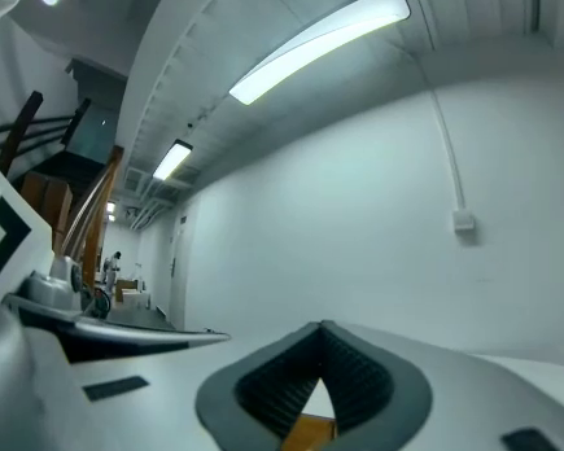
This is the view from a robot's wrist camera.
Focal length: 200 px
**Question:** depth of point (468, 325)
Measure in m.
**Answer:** 0.552

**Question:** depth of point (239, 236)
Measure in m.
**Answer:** 1.915

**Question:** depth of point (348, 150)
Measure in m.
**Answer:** 1.212

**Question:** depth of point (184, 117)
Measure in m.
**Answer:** 1.975

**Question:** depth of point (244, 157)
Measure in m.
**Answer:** 2.223

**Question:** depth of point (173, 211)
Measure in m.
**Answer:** 3.909

